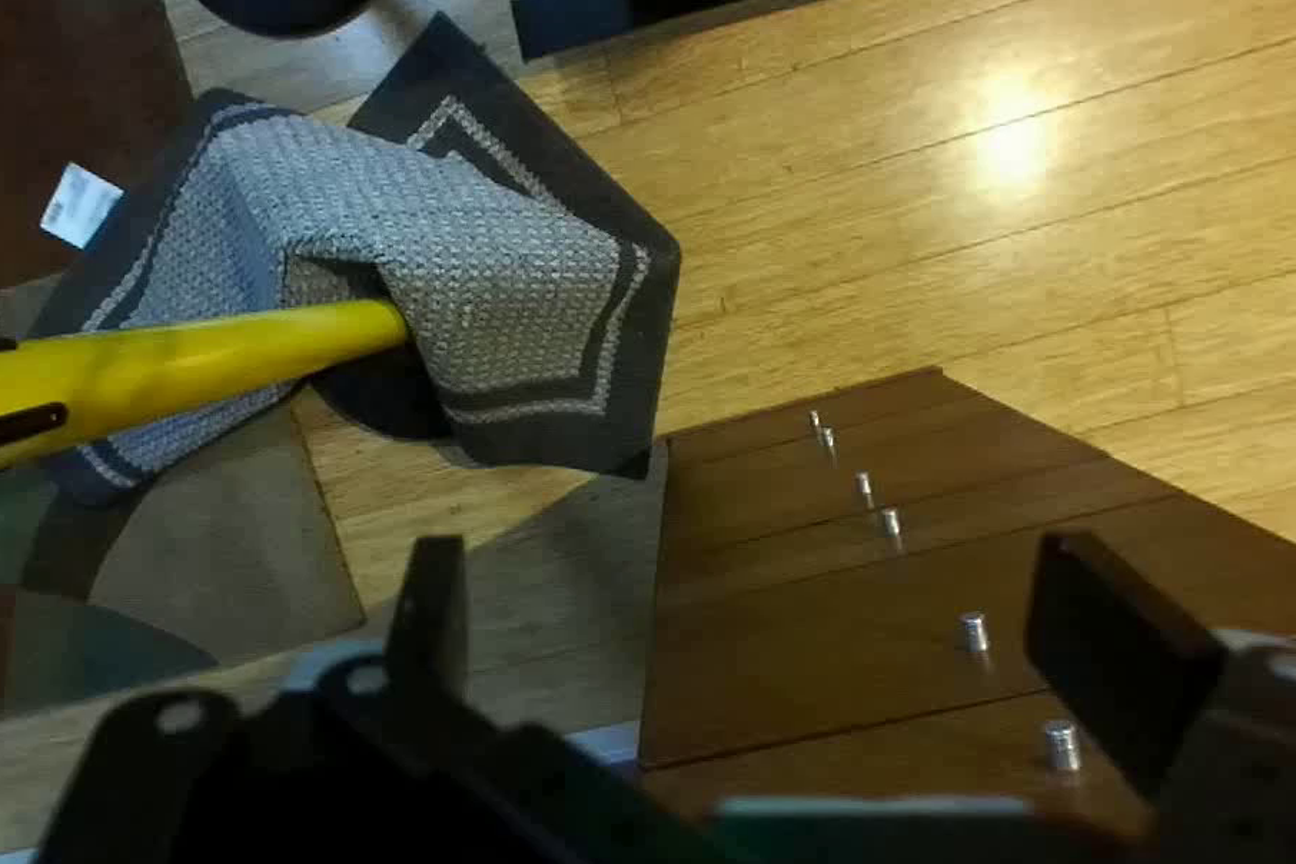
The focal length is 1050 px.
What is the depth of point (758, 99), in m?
1.309
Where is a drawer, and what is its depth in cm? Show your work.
Location: (959, 445)
Endpoints: (665, 516), (1045, 426)
Size in pixels = √((1045 - 665)² + (516 - 426)²) = 391 px
Actual size ≈ 33.7 cm
Distance = focal length × actual size / size in pixels = 1050 × 33.7 / 391 = 90.5 cm
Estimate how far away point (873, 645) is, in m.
0.569
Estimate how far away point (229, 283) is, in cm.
132.0
